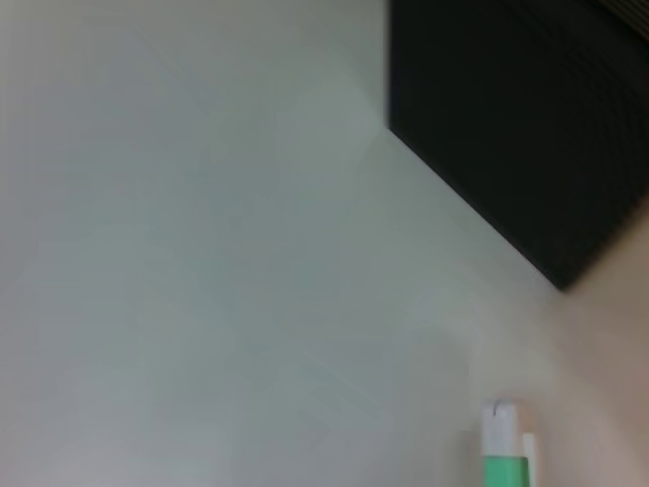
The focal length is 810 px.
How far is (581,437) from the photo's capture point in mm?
217

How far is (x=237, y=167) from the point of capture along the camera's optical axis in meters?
0.245

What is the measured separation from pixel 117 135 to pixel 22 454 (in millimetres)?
97

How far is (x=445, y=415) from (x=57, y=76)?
158 millimetres

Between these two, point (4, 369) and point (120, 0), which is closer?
point (4, 369)

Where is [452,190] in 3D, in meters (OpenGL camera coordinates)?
(0.037, 0.016, -0.239)

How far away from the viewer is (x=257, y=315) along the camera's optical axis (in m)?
0.231

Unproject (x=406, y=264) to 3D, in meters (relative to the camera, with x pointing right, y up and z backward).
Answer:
(0.023, -0.006, -0.233)

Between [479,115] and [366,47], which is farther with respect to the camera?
[366,47]

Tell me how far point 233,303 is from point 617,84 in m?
0.128

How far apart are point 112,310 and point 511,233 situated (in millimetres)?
115

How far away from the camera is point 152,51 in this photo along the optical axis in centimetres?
25.8

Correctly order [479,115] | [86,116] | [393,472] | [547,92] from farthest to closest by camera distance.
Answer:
[86,116] > [393,472] > [479,115] > [547,92]

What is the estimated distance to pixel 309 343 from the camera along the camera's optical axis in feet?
0.749

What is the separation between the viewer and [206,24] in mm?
259

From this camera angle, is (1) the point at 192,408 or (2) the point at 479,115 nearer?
(2) the point at 479,115

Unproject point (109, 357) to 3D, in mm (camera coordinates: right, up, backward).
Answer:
(-61, -32, -230)

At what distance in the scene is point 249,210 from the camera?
0.789 ft

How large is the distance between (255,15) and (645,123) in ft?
0.494

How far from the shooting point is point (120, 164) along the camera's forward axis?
247 mm

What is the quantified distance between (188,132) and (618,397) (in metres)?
0.144

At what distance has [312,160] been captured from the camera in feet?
0.801

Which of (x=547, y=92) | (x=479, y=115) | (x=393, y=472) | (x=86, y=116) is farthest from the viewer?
(x=86, y=116)
